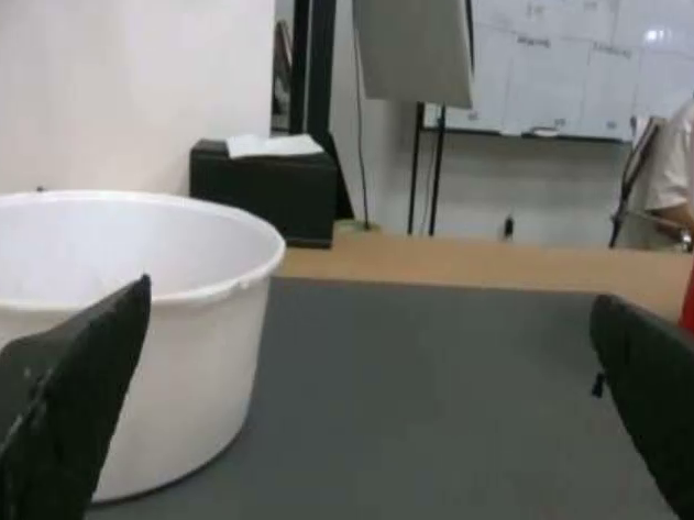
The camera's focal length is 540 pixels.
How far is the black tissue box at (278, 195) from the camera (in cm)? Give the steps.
Physical span ≈ 19.7 cm
Opposite edges: (190, 186), (335, 202)
Span in pixels = √((335 - 190)² + (202 - 186)²) = 146 px
Depth = focal length × physical span / span in pixels = 540 × 19.7 / 146 = 72.9 cm
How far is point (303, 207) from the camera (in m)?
0.740
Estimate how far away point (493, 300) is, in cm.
63.7
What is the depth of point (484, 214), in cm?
318.5
